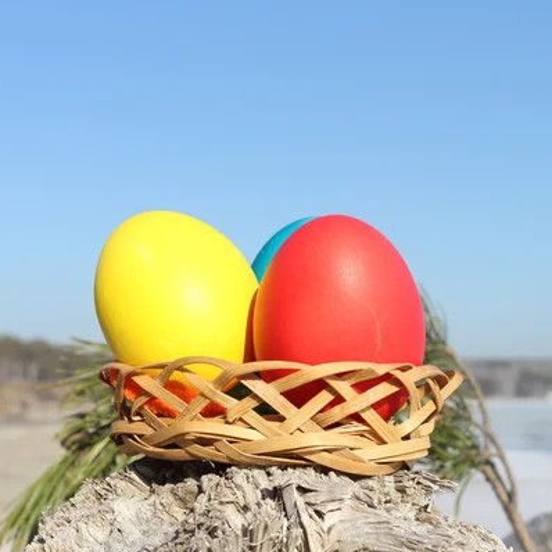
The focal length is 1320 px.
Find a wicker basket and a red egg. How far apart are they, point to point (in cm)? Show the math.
Wicker basket: pixel (285, 423), depth ~ 31.5 cm
Red egg: pixel (339, 305), depth ~ 33.3 cm
Offset across the image ~ 3.0 cm
Depth offset = 33.3 - 31.5 = 1.8 cm
Total distance = sqrt(offset across the image**2 + depth offset**2) = sqrt(3.0**2 + 1.8**2) = 3.5 cm
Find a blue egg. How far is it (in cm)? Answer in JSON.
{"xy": [275, 247], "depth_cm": 39.1}
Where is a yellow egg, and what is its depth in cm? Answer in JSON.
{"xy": [174, 291], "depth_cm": 34.6}
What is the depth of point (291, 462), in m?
0.316
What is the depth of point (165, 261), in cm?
35.0
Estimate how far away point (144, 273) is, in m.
0.349
